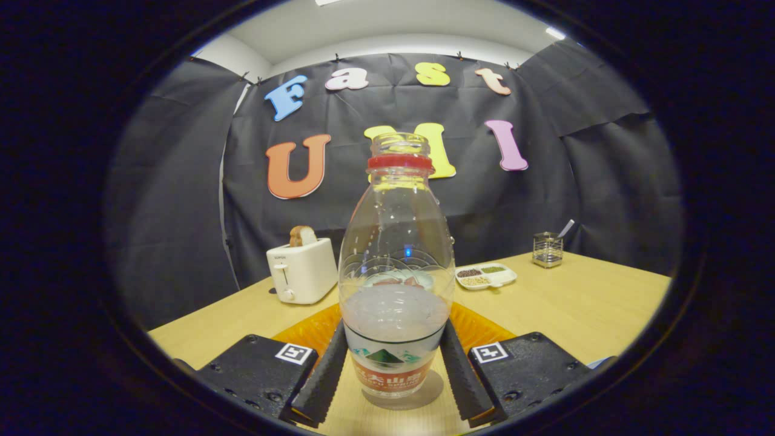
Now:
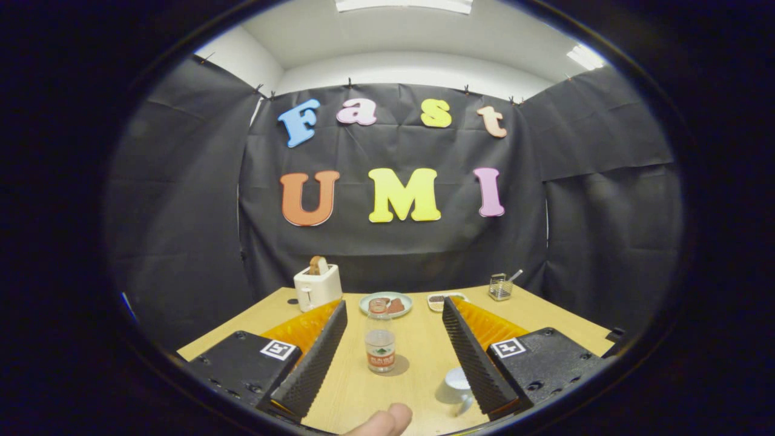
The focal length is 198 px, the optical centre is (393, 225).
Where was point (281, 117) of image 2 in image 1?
[267, 96]
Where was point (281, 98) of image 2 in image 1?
[267, 81]
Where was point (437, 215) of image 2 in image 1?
[451, 171]
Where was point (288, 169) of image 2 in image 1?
[274, 141]
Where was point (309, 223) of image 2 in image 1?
[298, 194]
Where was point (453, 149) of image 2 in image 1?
[457, 105]
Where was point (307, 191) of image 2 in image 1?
[294, 159]
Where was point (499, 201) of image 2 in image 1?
[520, 154]
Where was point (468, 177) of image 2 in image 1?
[480, 130]
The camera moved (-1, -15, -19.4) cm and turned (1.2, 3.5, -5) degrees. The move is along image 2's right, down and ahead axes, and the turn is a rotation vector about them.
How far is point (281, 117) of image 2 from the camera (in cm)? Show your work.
Same point in image 1: (267, 96)
Lens distortion: too large to triangulate
Estimated depth ≈ 90.6 cm
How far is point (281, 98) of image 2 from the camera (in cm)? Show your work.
Same point in image 1: (267, 81)
Lens distortion: too large to triangulate
Estimated depth ≈ 90.3 cm
